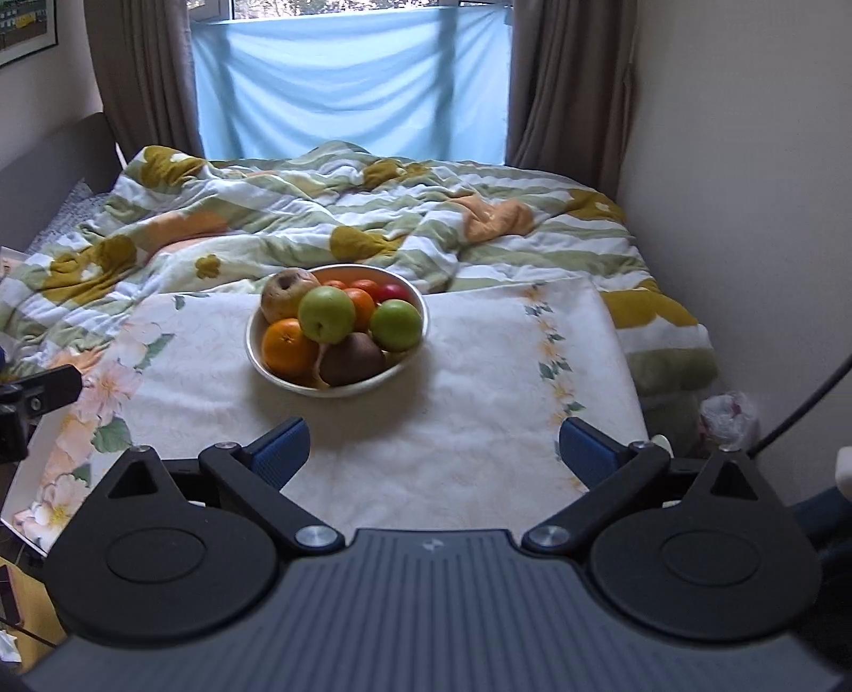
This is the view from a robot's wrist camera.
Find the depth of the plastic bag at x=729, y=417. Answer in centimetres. about 64.5 centimetres
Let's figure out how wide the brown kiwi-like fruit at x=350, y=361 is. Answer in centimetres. about 4.1 centimetres
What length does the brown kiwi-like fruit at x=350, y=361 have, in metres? about 0.062 metres
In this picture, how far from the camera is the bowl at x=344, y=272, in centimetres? about 47.9 centimetres
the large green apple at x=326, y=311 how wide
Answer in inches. about 2.1 inches
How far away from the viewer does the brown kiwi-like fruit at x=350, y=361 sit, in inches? about 14.1 inches
